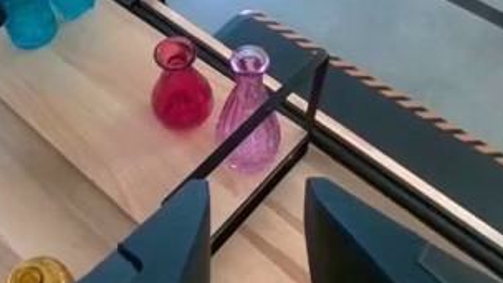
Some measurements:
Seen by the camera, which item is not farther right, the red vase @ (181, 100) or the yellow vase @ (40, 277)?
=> the yellow vase
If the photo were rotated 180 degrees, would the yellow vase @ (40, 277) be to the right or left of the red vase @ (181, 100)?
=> right
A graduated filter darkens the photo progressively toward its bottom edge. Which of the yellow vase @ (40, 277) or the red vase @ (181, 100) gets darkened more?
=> the yellow vase
